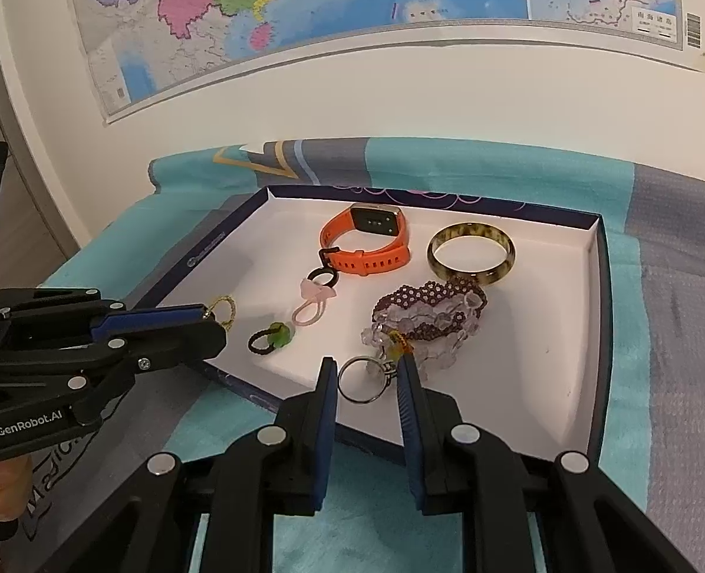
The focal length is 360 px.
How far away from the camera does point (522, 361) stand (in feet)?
0.573

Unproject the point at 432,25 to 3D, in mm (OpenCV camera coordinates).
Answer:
(66, -221, 242)

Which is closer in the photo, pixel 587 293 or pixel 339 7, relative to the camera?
pixel 587 293

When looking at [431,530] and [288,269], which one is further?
[288,269]

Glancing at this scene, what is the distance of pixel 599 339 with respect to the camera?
0.154 meters

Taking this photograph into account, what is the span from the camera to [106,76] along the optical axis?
1.583 ft

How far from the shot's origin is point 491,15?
21.3cm

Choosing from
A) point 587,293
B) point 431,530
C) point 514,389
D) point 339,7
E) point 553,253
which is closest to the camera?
point 431,530

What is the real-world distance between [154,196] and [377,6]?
0.448 m

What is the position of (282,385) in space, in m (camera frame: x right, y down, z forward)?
(-0.040, 0.057, 0.198)

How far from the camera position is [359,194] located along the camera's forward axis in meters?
0.293

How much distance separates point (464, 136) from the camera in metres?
0.299

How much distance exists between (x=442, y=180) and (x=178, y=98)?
0.408m

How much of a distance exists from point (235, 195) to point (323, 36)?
212 mm

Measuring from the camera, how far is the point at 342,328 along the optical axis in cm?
22.1

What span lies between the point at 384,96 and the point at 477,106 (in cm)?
9.1

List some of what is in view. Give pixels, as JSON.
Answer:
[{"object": "silver ring", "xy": [358, 378]}]

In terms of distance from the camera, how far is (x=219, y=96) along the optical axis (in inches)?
15.90
